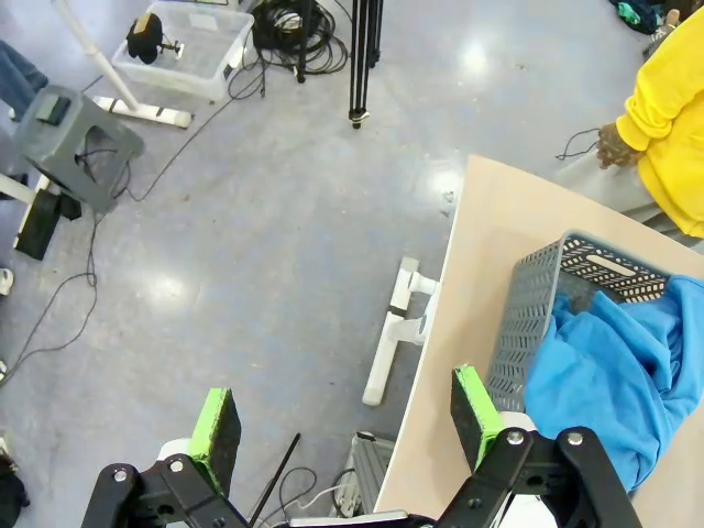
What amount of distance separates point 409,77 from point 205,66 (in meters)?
0.856

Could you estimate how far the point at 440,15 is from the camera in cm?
156.2

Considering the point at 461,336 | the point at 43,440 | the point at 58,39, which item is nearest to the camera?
the point at 461,336

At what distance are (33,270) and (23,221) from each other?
21.0cm

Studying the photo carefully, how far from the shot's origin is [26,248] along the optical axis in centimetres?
124.2

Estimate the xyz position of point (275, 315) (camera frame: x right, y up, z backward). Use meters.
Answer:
(-0.256, -0.165, -1.336)

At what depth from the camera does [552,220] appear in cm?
51.2

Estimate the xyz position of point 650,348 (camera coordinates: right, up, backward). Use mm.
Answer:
(294, -80, -307)

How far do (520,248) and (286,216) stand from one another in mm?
1005

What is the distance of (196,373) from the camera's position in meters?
1.292

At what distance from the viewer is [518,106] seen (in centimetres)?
151.1

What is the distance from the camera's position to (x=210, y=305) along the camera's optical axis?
1329 millimetres

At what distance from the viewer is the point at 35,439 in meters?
1.192

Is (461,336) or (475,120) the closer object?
(461,336)

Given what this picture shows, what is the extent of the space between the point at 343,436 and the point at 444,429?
0.921 m

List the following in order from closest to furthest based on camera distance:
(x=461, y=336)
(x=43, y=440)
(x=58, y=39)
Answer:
(x=461, y=336)
(x=43, y=440)
(x=58, y=39)

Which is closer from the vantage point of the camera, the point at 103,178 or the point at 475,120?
the point at 103,178

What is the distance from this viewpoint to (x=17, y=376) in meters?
1.226

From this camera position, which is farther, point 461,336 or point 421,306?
point 421,306

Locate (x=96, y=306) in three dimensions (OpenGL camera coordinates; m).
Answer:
(-0.970, -0.151, -1.300)

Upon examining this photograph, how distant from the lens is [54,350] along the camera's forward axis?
126.0cm

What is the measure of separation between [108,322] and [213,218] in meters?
0.572

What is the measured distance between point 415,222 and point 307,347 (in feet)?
1.894
